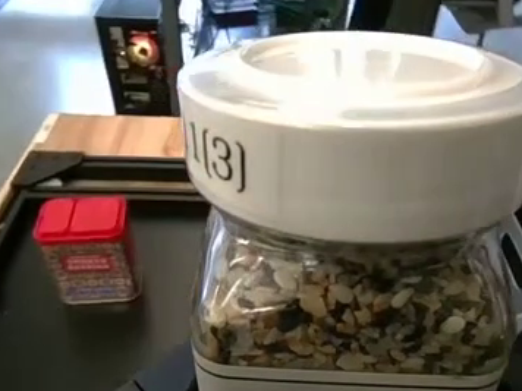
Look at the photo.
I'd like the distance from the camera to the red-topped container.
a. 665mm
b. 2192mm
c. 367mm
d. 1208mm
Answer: c
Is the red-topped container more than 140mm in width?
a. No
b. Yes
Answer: a
